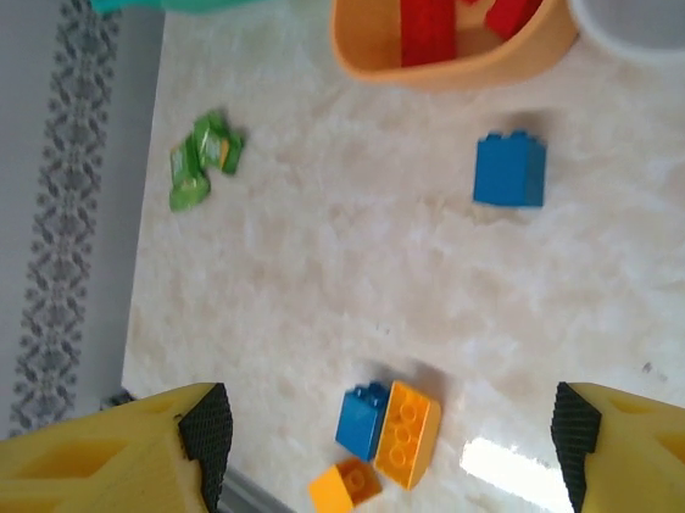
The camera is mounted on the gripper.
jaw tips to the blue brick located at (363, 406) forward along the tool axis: 173 mm
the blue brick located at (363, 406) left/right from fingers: left by 18 mm
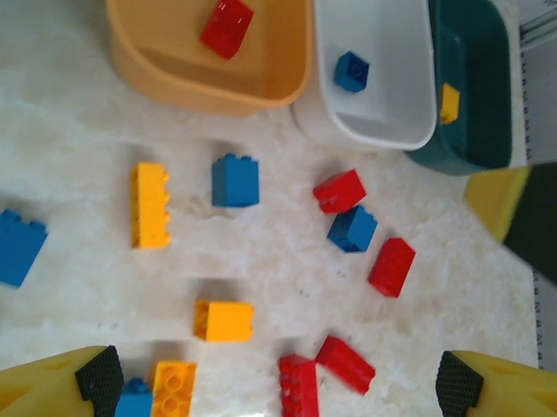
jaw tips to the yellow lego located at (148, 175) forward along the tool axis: 195 mm
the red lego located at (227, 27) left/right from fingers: left by 47 mm
